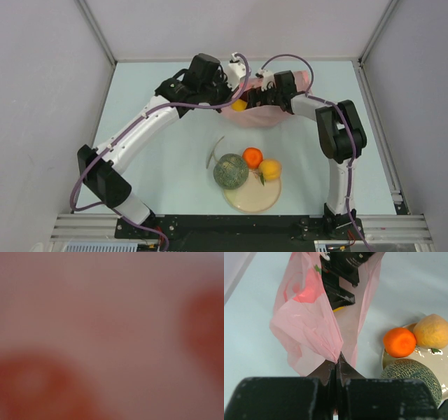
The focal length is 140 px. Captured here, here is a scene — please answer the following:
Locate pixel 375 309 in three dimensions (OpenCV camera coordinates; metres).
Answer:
(0.106, -0.071, 0.377)

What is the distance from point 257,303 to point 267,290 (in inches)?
2.04

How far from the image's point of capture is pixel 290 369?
409mm

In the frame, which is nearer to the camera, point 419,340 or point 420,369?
point 420,369

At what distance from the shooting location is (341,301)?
0.285 metres

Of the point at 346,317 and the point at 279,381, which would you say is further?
the point at 346,317

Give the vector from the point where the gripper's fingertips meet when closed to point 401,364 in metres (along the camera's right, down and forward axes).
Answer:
(0.137, 0.043, 0.131)

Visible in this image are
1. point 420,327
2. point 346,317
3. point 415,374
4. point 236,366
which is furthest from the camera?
point 236,366

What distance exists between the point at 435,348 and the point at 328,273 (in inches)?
10.99

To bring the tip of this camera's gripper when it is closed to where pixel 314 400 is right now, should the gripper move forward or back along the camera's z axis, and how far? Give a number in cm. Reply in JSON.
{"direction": "back", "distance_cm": 11.4}

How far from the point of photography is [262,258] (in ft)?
1.448

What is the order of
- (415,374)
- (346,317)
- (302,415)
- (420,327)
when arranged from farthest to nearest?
(346,317) > (420,327) > (415,374) > (302,415)

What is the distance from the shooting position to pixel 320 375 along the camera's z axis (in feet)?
0.270

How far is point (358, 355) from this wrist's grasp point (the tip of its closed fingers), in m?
0.242

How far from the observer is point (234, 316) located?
1.465 ft

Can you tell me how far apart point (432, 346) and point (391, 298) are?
0.159m

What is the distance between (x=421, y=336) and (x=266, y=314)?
1.421ft

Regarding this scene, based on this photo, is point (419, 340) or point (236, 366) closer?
point (419, 340)

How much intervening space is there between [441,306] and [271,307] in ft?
1.587

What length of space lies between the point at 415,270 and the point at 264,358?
1.664 feet

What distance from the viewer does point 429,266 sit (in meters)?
0.362

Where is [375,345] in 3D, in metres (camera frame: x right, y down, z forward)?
(0.106, 0.028, 0.374)

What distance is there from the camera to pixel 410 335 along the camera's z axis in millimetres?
306

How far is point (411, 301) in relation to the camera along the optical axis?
36.5 centimetres

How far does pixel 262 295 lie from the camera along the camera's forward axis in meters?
0.434

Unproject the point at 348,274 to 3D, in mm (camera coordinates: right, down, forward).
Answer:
(23, -116, 261)

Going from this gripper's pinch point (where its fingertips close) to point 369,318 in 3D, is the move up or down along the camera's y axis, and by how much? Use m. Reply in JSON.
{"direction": "up", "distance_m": 0.064}
